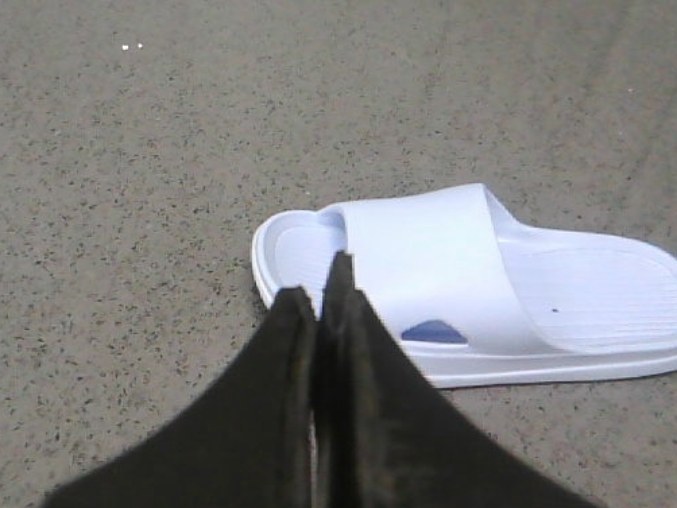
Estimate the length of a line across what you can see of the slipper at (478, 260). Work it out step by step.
Physical span ≈ 9.8 cm
Opposite edges: (475, 185), (485, 383)
Span in the image = √((485 − 475)² + (383 − 185)²) = 198 px
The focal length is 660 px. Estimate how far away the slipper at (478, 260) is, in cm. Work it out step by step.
Distance from the camera = focal length × physical span ÷ span in the image = 660 × 9.8 ÷ 198 = 32.7 cm
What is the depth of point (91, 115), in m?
0.464
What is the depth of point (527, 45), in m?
0.608
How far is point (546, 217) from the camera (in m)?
0.425
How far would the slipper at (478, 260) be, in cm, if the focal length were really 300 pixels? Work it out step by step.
Distance from the camera = focal length × physical span ÷ span in the image = 300 × 9.8 ÷ 198 = 14.8 cm
